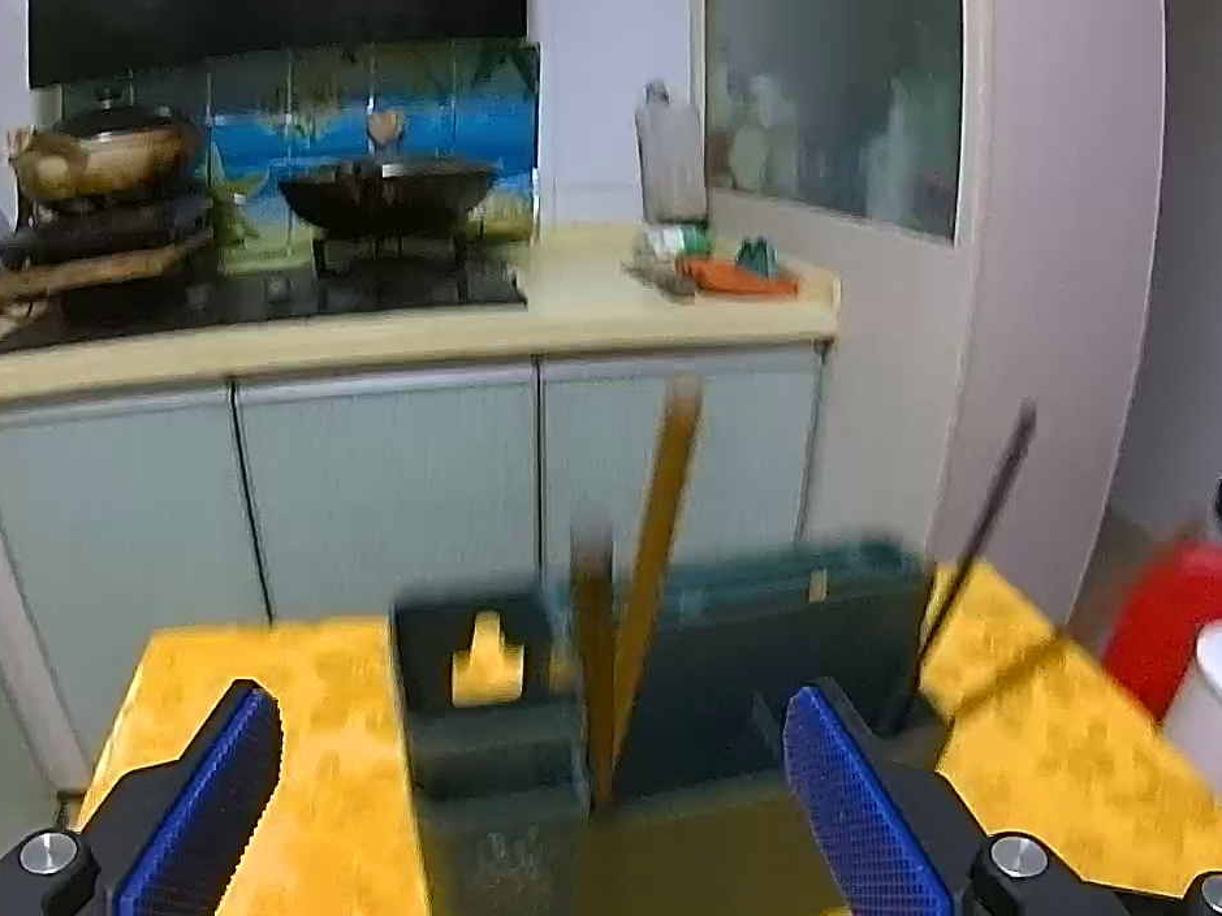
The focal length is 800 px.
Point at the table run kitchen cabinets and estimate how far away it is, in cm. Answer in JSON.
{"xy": [387, 472], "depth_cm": 96.5}
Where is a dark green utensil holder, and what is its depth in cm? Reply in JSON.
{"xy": [504, 798], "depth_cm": 24.0}
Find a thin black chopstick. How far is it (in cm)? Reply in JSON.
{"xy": [985, 525], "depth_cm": 30.0}
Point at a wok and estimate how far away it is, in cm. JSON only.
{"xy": [387, 193], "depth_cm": 95.8}
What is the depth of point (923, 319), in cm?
78.4
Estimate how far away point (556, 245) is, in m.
1.402
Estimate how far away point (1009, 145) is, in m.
0.633
